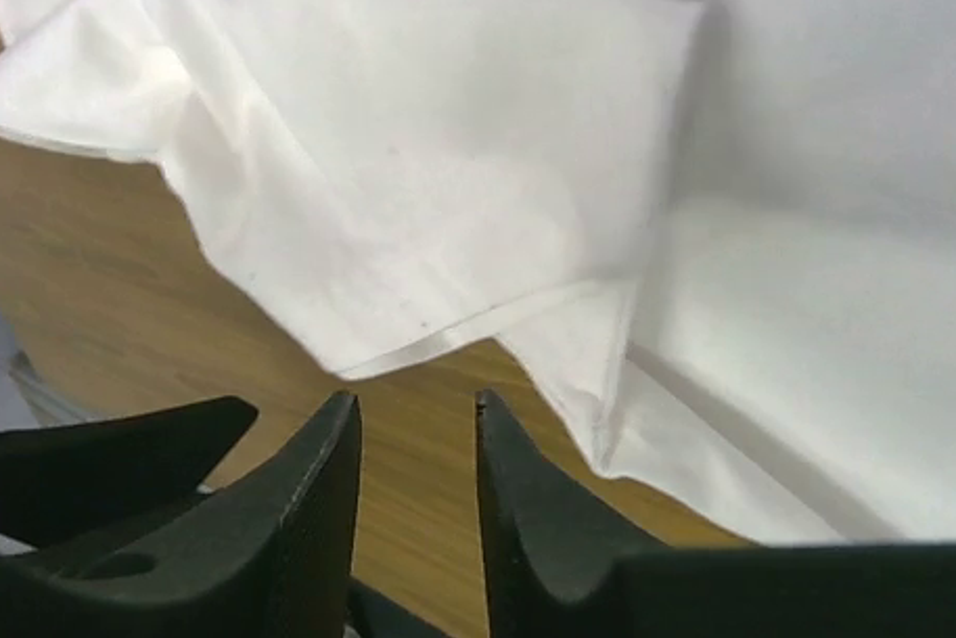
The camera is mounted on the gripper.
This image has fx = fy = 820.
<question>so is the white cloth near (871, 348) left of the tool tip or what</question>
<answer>no</answer>
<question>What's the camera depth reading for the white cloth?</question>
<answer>Roughly 16.1 cm.</answer>
